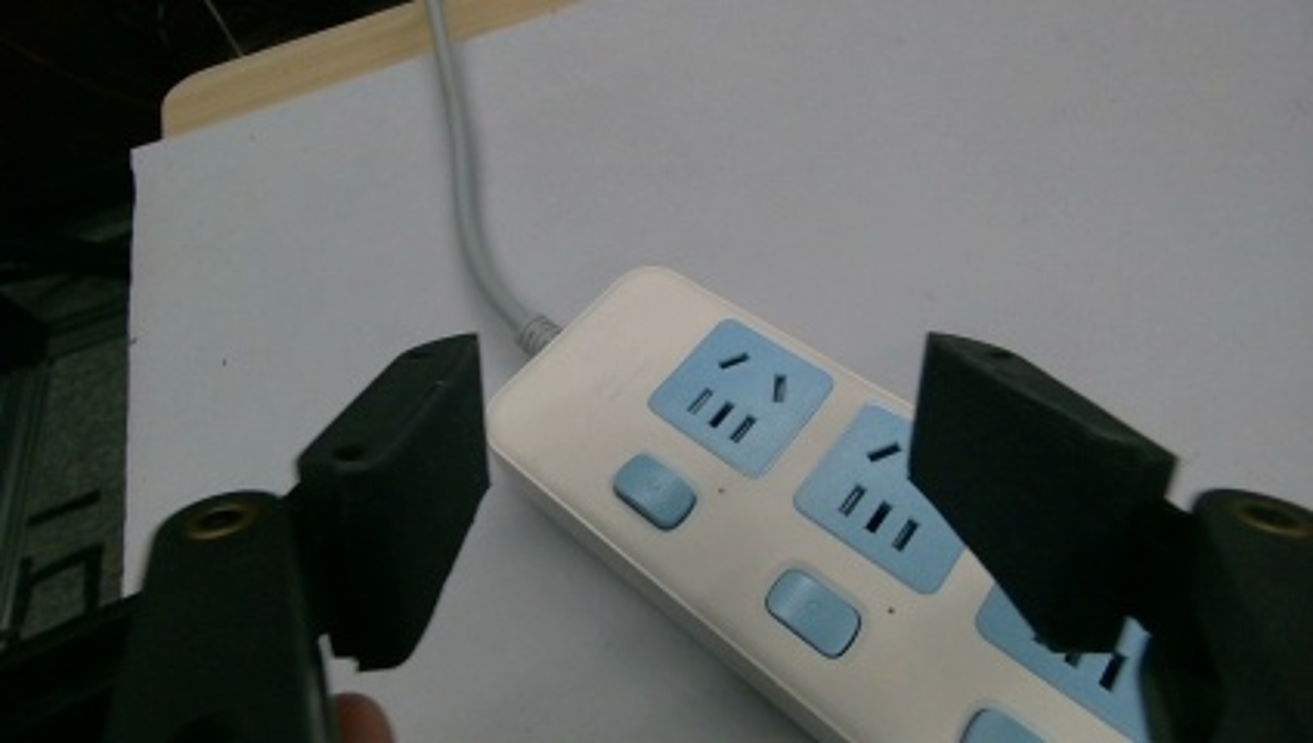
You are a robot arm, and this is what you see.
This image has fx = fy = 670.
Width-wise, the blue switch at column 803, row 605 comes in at one centimetre.
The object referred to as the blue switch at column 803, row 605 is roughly two centimetres long.
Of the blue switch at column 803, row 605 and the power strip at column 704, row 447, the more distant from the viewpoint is the power strip.
